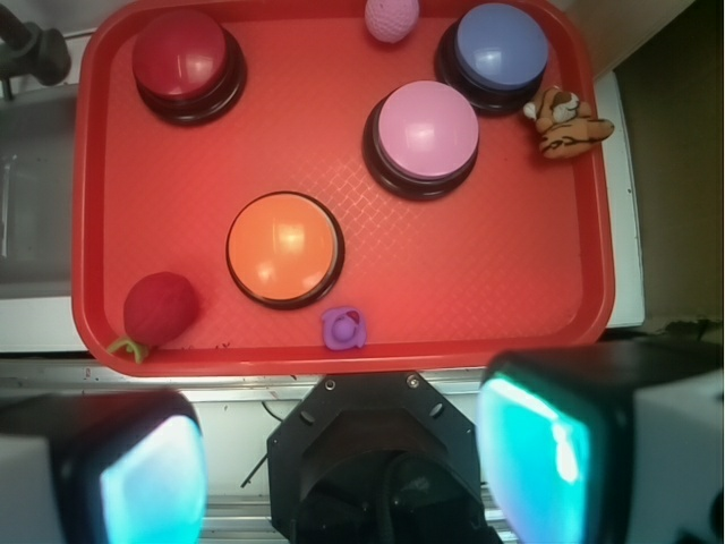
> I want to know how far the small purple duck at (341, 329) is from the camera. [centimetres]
Approx. 26.6 cm.
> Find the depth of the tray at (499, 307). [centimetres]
Approx. 28.6 cm.
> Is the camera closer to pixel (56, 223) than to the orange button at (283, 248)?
No.
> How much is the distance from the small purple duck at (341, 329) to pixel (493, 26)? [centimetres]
Approx. 24.8 cm.
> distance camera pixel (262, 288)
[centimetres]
Approx. 25.4 cm.
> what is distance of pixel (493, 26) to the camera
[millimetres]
Approx. 262 mm.
